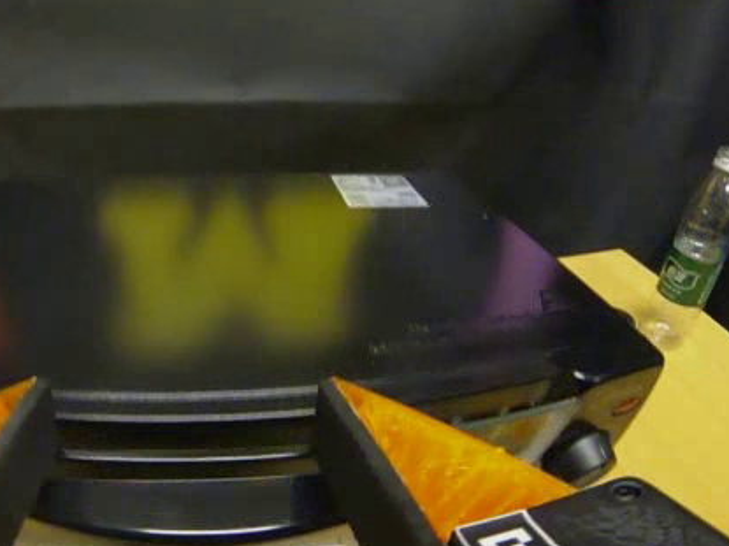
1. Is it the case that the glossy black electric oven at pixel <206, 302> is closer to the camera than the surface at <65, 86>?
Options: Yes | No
Yes
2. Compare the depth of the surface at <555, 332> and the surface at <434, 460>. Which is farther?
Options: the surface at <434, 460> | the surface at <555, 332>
the surface at <555, 332>
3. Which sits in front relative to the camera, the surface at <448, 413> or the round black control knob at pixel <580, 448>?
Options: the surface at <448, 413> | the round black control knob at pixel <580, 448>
the surface at <448, 413>
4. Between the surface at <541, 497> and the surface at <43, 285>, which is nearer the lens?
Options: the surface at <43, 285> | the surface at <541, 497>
the surface at <541, 497>
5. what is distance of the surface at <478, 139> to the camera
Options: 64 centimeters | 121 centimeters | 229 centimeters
64 centimeters
